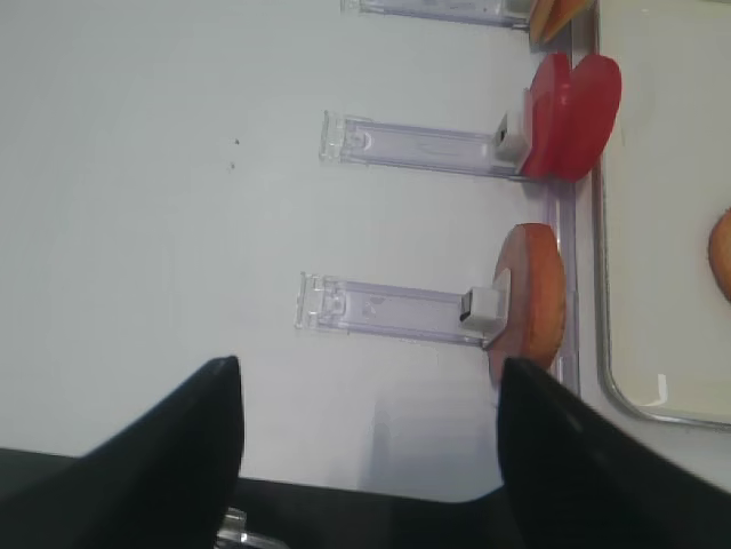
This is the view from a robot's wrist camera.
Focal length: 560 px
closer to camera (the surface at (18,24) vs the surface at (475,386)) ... The surface at (475,386)
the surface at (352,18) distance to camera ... 18.1 in
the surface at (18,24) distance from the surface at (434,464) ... 17.8 in
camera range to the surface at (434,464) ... 13.6 in
